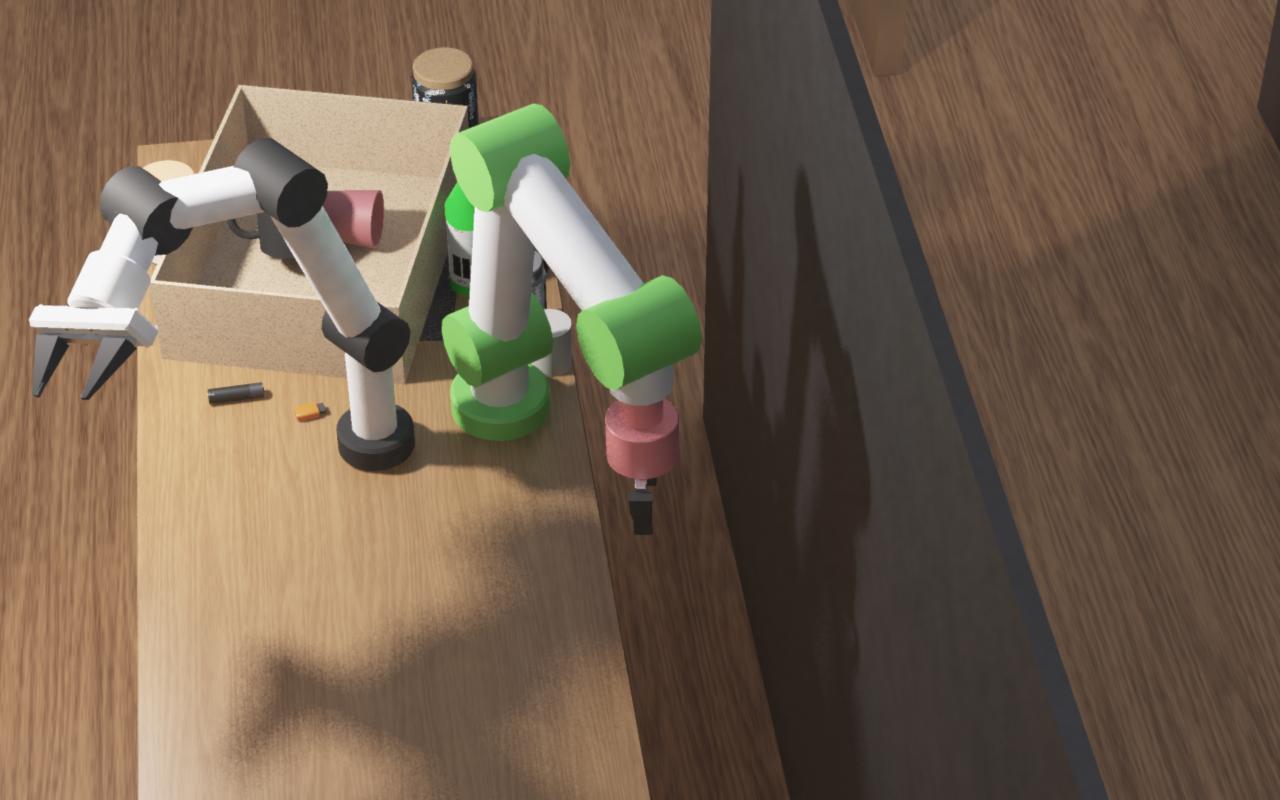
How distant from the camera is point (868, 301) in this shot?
8.648ft

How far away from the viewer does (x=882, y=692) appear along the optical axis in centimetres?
275.9

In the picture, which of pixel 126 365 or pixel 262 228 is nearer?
pixel 262 228

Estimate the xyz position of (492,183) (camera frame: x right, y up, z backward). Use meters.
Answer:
(-0.155, 0.227, -2.815)

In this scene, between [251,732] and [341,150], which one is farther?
[341,150]

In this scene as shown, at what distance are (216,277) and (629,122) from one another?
1.385 metres

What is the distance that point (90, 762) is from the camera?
3547mm

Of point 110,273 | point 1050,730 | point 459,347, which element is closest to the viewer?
point 1050,730

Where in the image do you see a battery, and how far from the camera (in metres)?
(235,393), 3.167 metres

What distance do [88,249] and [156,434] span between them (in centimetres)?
127.7

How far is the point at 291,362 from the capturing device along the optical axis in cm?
320.6

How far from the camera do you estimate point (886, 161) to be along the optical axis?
255.6 centimetres

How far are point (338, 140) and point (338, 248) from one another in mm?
644

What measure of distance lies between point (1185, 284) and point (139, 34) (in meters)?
1.896

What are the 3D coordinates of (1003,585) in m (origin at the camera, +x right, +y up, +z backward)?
(0.295, -0.150, -2.172)

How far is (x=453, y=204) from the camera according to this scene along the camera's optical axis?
3241mm

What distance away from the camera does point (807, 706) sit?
10.741ft

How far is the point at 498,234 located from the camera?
2912 millimetres
